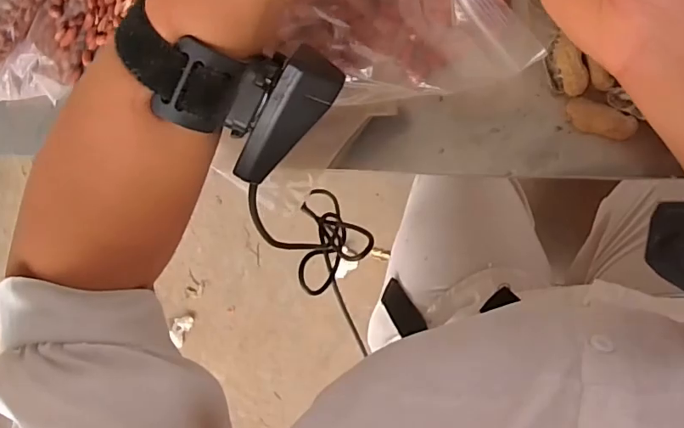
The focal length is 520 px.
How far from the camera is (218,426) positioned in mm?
258

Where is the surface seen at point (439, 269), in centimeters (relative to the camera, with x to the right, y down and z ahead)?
(10.1, 5.8, 53.8)

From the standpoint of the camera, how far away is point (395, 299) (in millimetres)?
560

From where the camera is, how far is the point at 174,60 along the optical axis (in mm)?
205

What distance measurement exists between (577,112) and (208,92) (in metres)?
0.19

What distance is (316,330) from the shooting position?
4.023ft

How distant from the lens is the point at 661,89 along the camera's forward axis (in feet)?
0.54

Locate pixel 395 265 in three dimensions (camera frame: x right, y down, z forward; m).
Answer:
(0.060, 0.057, 0.584)

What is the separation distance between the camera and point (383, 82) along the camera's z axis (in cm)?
28.7

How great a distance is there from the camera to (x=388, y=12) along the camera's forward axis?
29.4cm

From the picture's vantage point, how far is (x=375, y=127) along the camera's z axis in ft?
1.01

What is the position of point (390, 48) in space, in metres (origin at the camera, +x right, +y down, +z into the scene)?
(0.026, -0.098, 0.298)

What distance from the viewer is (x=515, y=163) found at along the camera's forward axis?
0.897 feet
